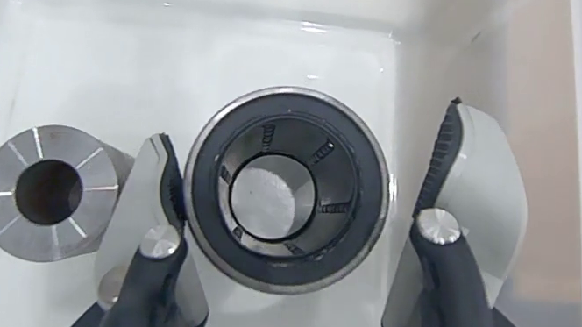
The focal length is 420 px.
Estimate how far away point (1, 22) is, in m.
0.171
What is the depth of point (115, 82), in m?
0.173
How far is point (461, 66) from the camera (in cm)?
14.6
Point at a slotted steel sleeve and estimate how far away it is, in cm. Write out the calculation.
Location: (43, 189)
Edge pixels: (21, 258), (73, 128)
Size in pixels = √((73 − 21)² + (258 − 128)²) = 140 px
Actual size ≈ 3.8 cm
Depth = focal length × actual size / size in pixels = 420 × 3.8 / 140 = 11.4 cm
